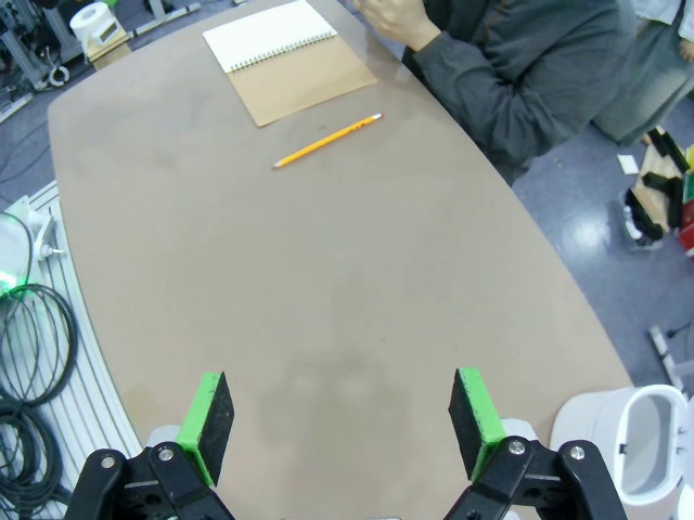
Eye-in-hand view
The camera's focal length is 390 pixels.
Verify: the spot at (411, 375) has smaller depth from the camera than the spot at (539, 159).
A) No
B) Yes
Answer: B
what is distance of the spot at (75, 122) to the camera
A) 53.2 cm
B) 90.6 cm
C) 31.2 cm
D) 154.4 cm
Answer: A
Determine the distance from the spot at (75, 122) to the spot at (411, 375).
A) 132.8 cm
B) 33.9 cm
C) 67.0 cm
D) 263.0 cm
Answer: C
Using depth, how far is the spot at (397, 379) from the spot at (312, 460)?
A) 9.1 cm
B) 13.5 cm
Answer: B
